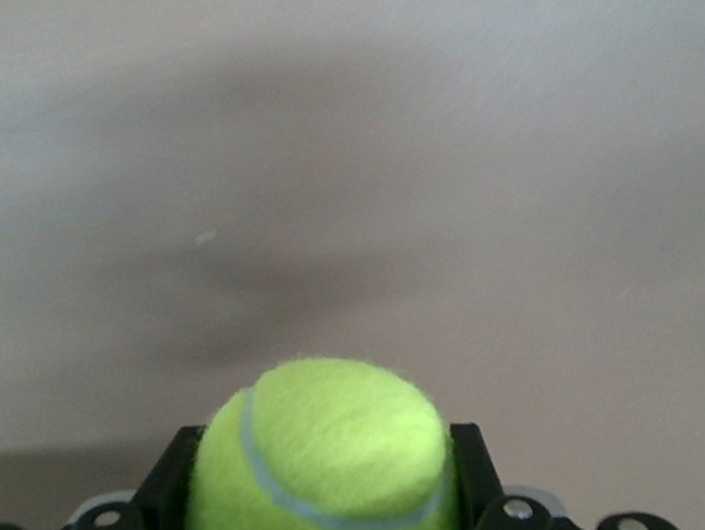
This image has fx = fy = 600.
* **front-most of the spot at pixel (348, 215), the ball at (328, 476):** the ball at (328, 476)
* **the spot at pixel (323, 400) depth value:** 14 cm
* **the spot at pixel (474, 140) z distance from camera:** 30 cm
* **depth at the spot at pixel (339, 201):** 32 cm
